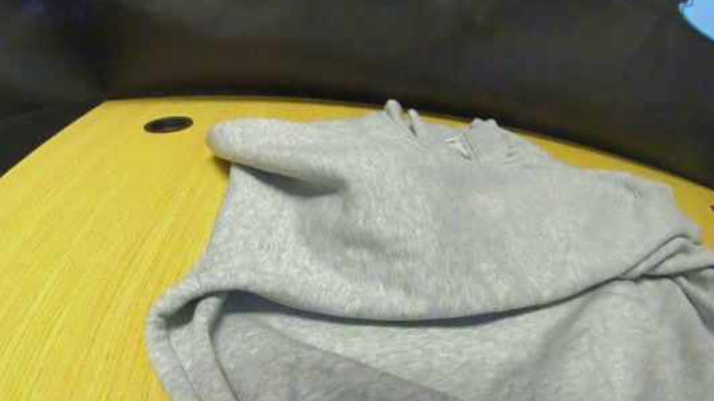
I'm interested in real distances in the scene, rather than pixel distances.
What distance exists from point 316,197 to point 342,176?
2.4cm

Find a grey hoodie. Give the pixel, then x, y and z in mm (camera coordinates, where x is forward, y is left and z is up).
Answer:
(461,333), at (188, -50, -68)

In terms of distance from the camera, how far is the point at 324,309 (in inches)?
7.30

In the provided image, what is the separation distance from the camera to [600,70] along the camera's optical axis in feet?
1.717

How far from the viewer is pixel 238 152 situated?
29.5 cm

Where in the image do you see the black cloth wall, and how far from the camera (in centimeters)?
[301,11], 47.3 centimeters

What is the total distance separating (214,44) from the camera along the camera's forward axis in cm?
48.6

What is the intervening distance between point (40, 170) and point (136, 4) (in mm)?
266

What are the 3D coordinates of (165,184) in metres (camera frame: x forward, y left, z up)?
(0.309, 0.144, 0.020)

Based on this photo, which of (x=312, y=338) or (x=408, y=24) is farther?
(x=408, y=24)

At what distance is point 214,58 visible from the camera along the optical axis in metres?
0.499

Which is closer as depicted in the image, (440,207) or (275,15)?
(440,207)

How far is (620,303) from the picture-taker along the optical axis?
0.677 feet

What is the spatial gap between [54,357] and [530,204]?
0.991 feet

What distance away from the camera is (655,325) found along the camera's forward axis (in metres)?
0.196

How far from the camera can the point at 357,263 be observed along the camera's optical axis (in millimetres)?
206

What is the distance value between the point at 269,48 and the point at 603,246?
434 millimetres

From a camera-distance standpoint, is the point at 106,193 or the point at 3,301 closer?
the point at 3,301

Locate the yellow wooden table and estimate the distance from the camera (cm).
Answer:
(6, 386), 12.7 cm

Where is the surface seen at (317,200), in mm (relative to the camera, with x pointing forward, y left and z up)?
(247, 22, 0)
